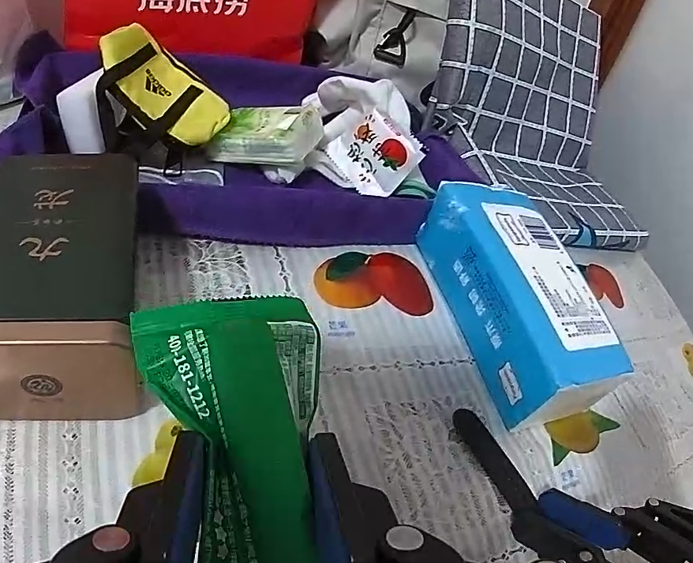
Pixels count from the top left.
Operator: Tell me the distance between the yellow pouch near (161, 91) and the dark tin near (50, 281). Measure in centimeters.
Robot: Approximately 19.7 cm.
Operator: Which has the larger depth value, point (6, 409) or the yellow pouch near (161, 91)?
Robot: I think the yellow pouch near (161, 91).
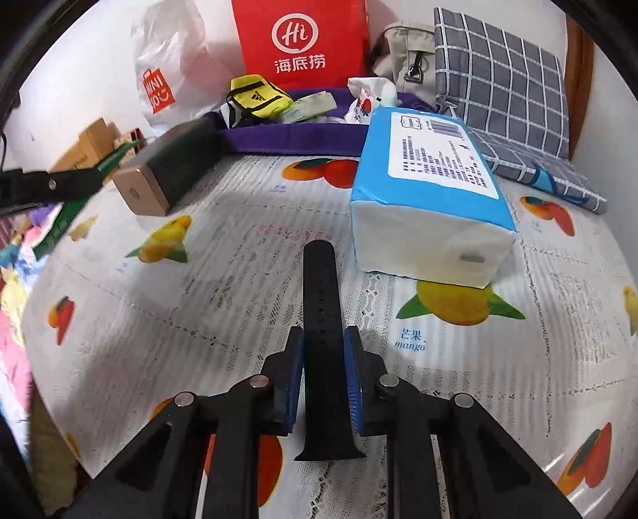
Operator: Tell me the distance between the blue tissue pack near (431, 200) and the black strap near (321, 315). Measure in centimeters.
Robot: Approximately 8.1 cm.
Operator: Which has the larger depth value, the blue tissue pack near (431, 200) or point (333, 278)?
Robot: I think point (333, 278).
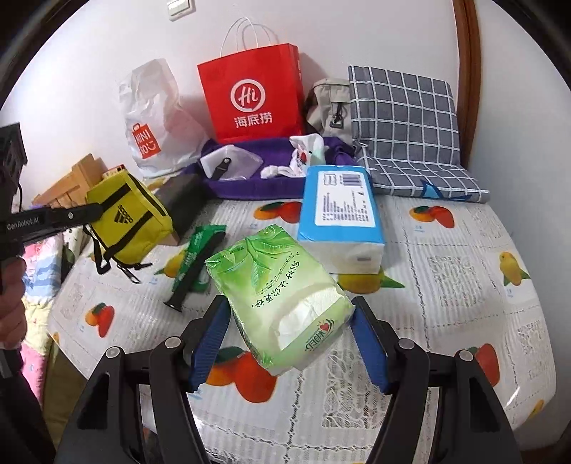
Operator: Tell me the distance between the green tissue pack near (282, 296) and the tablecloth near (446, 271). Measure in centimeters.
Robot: Approximately 23.3 cm.
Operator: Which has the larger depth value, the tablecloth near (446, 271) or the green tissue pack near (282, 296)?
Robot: I think the tablecloth.
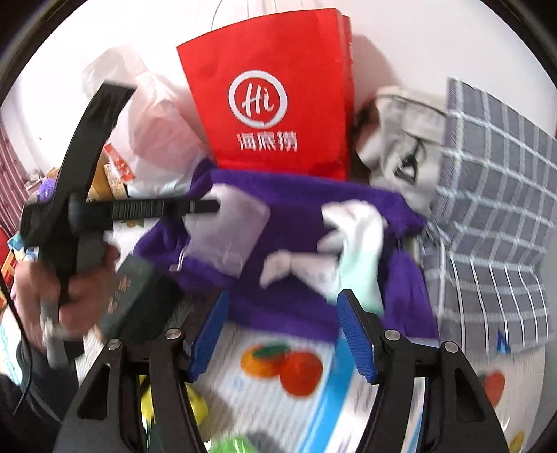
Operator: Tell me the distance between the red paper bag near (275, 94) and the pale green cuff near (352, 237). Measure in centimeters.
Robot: Approximately 19.7 cm.
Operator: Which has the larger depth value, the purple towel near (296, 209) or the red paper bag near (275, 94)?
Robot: I think the purple towel.
